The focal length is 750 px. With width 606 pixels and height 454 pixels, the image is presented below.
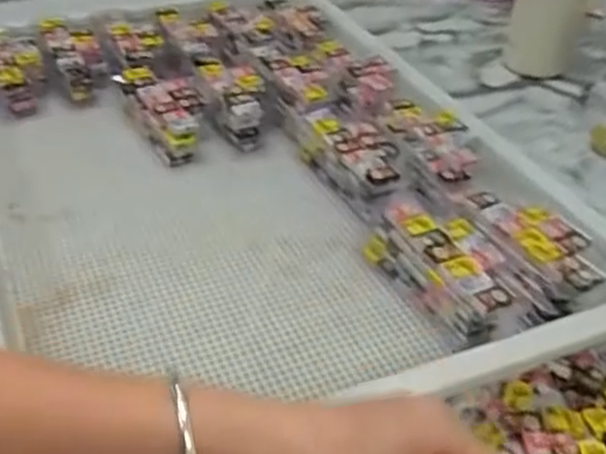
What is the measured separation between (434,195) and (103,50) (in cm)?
40.4

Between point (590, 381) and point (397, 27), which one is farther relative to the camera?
point (397, 27)

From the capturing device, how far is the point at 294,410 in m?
0.351

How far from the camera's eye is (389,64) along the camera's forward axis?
805 mm

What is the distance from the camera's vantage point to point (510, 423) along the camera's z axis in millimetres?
548

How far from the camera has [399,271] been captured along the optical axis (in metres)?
0.599

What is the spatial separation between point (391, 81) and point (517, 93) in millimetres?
229

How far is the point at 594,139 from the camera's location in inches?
32.62

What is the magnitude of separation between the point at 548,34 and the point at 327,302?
53.0cm

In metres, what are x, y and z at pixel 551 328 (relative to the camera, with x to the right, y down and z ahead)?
(0.163, 0.066, 0.531)

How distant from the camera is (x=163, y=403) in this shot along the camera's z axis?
341 mm

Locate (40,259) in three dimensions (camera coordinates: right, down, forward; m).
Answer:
(-0.220, 0.028, 0.603)

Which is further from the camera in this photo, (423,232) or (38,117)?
(38,117)

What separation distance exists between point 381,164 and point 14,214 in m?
0.326

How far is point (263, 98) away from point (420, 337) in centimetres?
29.2

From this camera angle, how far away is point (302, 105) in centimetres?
73.6

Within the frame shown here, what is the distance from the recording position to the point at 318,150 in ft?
2.271

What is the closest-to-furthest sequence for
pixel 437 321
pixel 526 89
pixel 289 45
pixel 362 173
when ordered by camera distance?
1. pixel 437 321
2. pixel 362 173
3. pixel 289 45
4. pixel 526 89

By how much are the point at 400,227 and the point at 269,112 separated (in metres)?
0.213

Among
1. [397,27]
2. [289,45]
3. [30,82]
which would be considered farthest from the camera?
[397,27]

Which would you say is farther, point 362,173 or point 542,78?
point 542,78

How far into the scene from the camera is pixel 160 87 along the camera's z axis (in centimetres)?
72.8

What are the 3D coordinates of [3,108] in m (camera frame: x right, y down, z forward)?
(-0.316, -0.125, 0.747)
